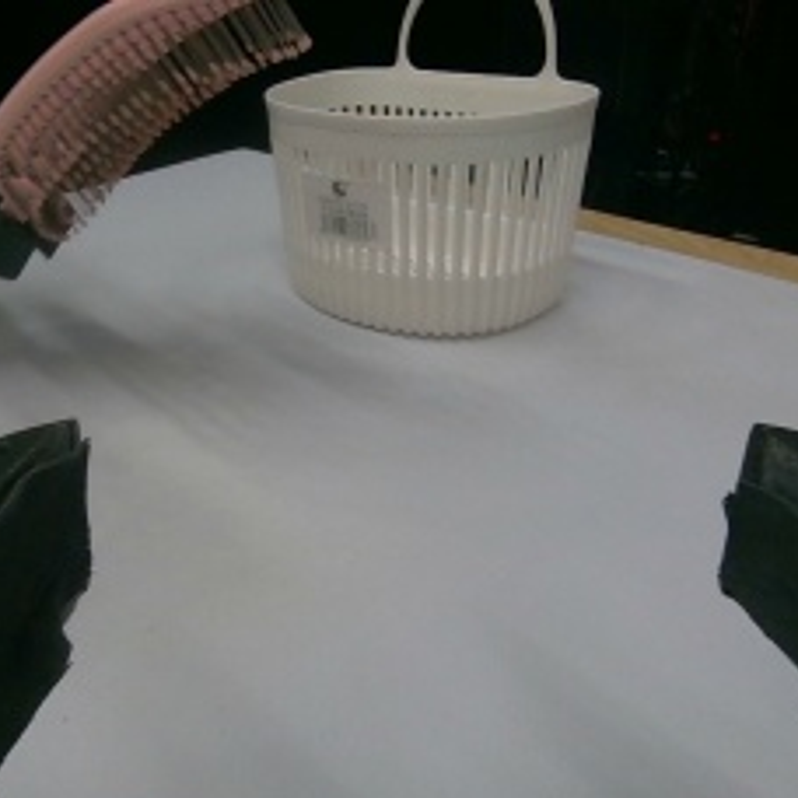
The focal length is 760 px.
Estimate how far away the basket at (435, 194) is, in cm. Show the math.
True span ~ 14.4 cm
Edge pixels: (274, 169), (586, 169)
Span in the image = 586 - 274 = 312 px
Distance from the camera = focal length * true span / span in the image = 760 * 14.4 / 312 = 35.1 cm
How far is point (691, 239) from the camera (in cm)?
50.8
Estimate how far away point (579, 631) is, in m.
0.21
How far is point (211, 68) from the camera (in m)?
0.23
